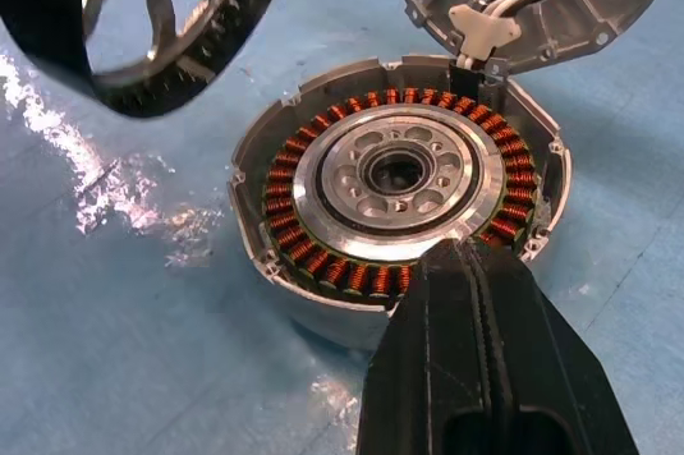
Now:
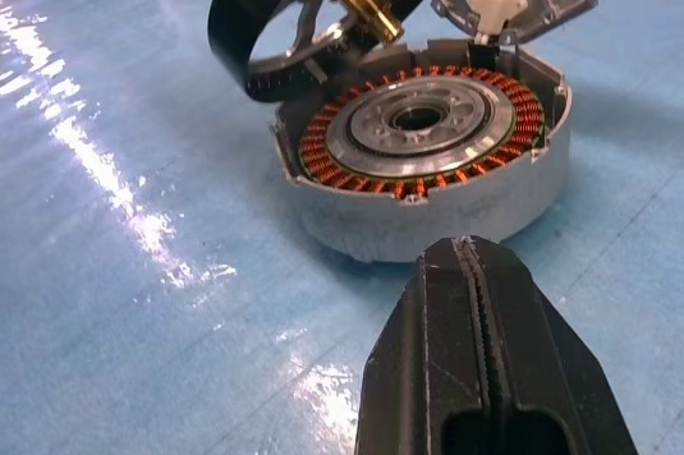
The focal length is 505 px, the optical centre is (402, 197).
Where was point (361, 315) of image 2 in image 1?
[341, 399]
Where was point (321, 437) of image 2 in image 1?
out of view
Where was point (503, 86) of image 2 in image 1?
[489, 125]
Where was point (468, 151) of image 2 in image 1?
[457, 229]
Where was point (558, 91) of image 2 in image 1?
[553, 148]
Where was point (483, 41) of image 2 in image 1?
[467, 65]
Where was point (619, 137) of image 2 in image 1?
[605, 174]
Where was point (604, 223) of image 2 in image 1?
[590, 288]
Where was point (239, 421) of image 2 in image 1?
out of view
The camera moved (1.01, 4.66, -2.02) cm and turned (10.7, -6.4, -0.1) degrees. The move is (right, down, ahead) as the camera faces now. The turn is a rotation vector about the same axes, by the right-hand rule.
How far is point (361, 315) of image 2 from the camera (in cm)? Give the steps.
Match in image 1: (341, 399)
Lens distortion: small
With the camera's turn undone = (341, 399) rotated by (-10.7, 6.4, 0.1) degrees = (394, 517)
Disparity in y = 517 - 315 = 202 px
Pixels from centre = 517 - 197 = 320 px
Depth = (focal length * move down - pixels from centre * move ahead) / disparity = (505 * 4.66 - 320 * (-2.02)) / 202 = (2353.3 - (-646.4)) / 202 = 2999.7 / 202 = 14.8 cm
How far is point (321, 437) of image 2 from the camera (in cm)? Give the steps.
Match in image 1: out of view, so can't triangulate
Estimated depth ~ 12.2 cm
